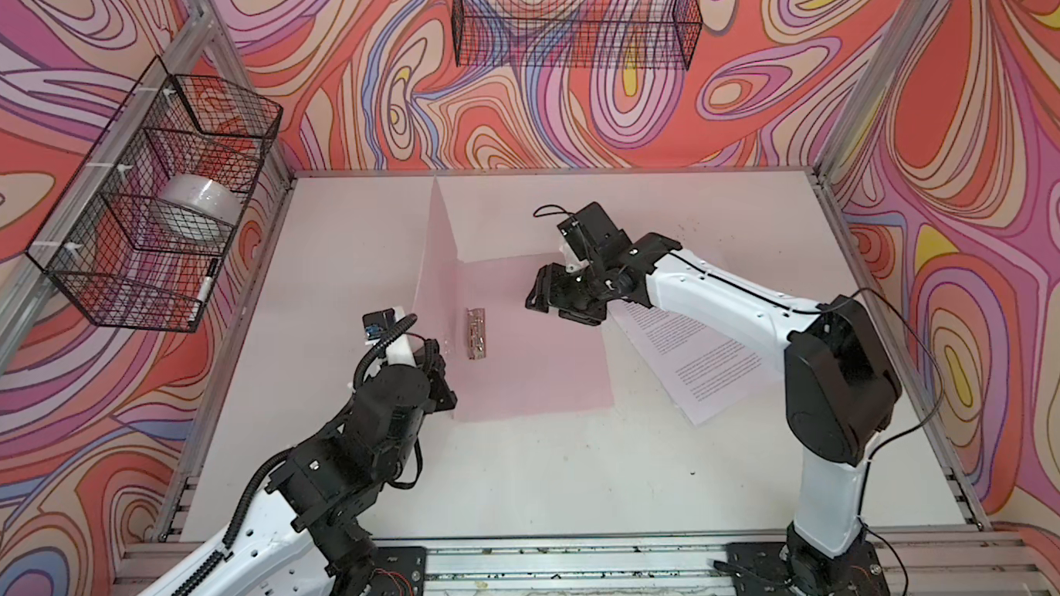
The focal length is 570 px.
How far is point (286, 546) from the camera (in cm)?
50.2
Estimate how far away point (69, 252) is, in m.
0.637
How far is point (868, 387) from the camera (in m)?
0.517
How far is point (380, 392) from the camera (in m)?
0.556
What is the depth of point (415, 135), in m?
1.206
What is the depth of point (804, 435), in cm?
53.3
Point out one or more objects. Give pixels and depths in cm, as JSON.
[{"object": "aluminium base rail", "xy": [656, 595], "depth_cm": 73.5}, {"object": "white tape roll", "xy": [191, 204], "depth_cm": 72.1}]
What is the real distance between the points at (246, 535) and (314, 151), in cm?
88.6
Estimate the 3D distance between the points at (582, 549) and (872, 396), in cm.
46.0
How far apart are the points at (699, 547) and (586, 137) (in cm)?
78.5
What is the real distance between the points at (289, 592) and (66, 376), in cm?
37.9
